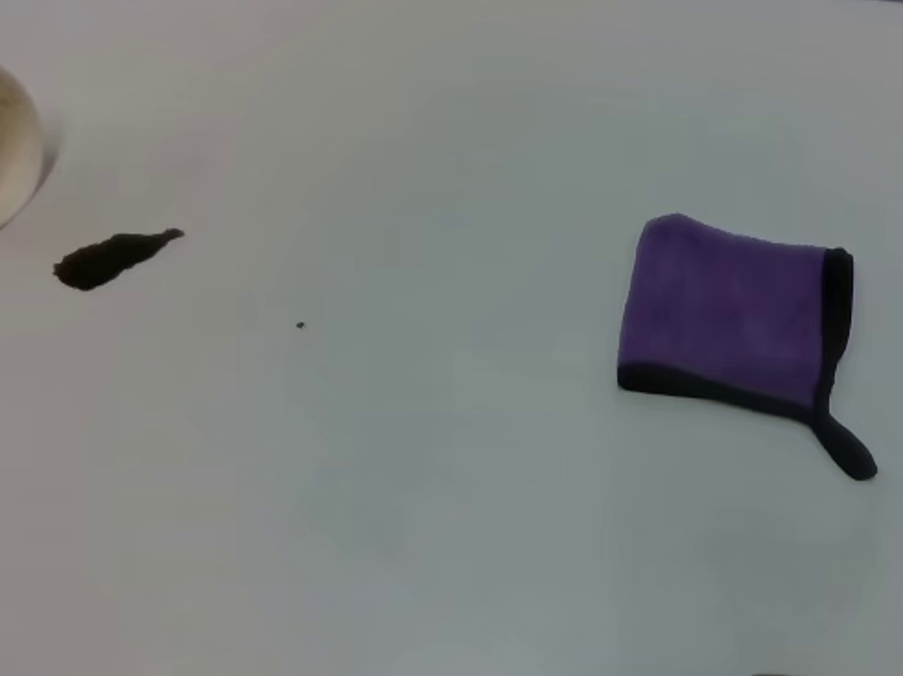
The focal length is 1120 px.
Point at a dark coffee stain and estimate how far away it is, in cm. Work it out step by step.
Position in the image: (113, 258)
Edge pixels: (62, 281), (167, 228)
Apparent size = sqrt((167 - 62)^2 + (281 - 228)^2) = 118 px
Physical size: about 6.2 cm
Depth = focal length * physical size / apparent size = 1120 * 6.2 / 118 = 58.8 cm
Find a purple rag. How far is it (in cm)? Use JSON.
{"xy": [727, 314], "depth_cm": 58.8}
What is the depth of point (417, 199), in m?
0.65
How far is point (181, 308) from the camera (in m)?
0.59
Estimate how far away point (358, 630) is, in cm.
49.8
